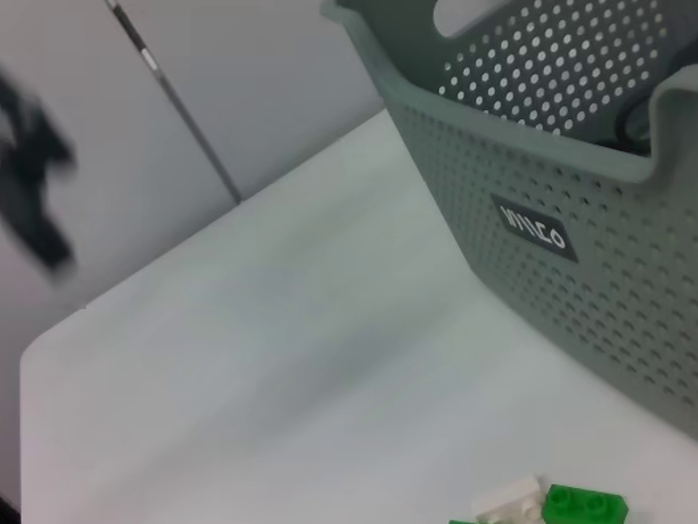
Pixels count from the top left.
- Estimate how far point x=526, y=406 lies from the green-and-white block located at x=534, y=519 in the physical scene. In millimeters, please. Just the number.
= 67
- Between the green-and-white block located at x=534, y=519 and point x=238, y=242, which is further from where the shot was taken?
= point x=238, y=242
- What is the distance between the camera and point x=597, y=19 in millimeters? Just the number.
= 507
